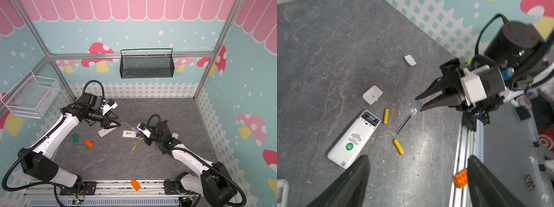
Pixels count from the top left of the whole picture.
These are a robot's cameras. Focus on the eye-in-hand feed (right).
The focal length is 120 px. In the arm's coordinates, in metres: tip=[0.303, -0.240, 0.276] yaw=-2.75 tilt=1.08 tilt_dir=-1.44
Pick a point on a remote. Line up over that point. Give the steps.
Remote: at (354, 138)
Going straight down, the gripper lands at: (366, 171)
Offset right in the picture ≈ -0.042 m
Offset up in the picture ≈ 0.063 m
Picture right, in the arm's axes = (cos(yaw), sin(yaw)) = (cos(-2.75), sin(-2.75)) = (-0.924, -0.382)
Picture up, in the arm's axes = (-sin(yaw), cos(yaw)) = (0.382, -0.924)
Move = offset right * picture right + offset up * picture up = -0.042 * (-0.924, -0.382) + 0.063 * (0.382, -0.924) = (0.063, -0.042) m
Goal = tip + move = (0.303, -0.240) + (0.063, -0.042) = (0.366, -0.282) m
Distance to move = sqrt(0.063^2 + (-0.042)^2) = 0.076 m
Already lined up (within 0.02 m)? 0.076 >= 0.02, so no
